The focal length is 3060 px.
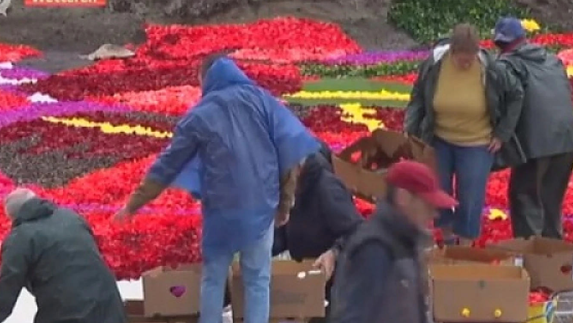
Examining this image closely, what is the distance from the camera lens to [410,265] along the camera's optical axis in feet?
37.6

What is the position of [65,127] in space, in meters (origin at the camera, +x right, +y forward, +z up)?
(-2.14, 29.77, 0.33)

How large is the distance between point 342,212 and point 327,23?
2751 centimetres

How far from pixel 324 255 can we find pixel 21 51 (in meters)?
24.7

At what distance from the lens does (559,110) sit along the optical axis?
20667 mm

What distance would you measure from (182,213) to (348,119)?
7574 mm

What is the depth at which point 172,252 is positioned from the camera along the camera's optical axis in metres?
21.1

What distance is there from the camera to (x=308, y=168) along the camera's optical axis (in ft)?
56.6

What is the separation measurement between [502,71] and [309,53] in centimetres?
2076

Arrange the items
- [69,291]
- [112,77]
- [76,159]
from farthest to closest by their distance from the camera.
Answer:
[112,77] > [76,159] > [69,291]

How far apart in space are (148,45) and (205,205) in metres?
26.0

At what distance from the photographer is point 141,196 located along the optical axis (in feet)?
52.6

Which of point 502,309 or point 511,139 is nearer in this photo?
point 502,309

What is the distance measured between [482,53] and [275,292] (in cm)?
364

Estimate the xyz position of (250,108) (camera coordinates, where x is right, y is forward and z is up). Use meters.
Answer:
(-0.19, 16.02, 0.27)

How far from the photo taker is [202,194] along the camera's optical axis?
16.1m

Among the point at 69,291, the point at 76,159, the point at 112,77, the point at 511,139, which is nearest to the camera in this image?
the point at 69,291

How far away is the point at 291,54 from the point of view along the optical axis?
40767 millimetres

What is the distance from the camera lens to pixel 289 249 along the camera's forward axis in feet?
58.8

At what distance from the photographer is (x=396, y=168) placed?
11.3 m

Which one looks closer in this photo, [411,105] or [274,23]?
[411,105]

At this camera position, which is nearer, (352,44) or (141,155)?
(141,155)

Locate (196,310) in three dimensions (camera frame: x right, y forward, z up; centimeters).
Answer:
(-50, 1694, -82)
